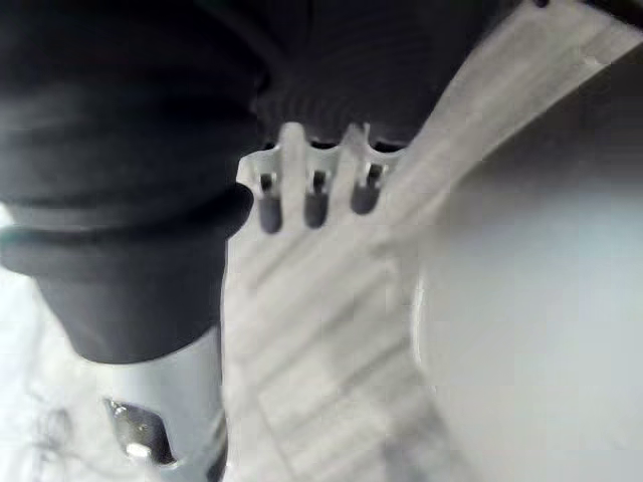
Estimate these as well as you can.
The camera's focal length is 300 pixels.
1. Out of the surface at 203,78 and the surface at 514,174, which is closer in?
the surface at 203,78
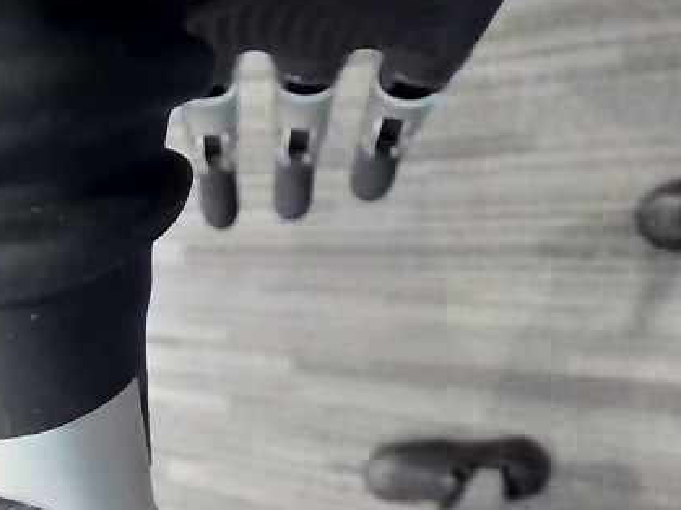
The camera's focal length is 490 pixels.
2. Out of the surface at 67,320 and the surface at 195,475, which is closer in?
the surface at 67,320
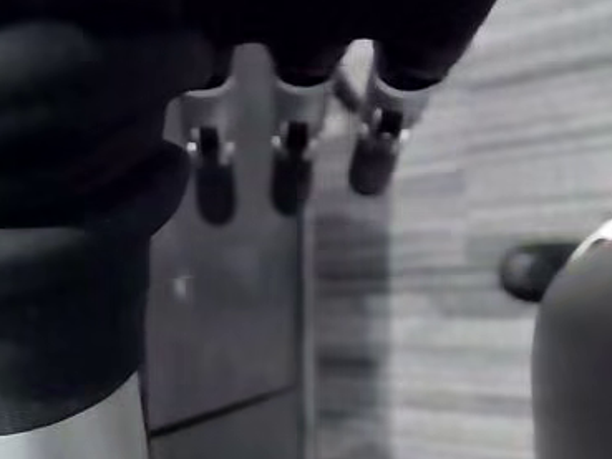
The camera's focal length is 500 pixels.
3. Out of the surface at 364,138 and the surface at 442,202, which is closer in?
the surface at 364,138
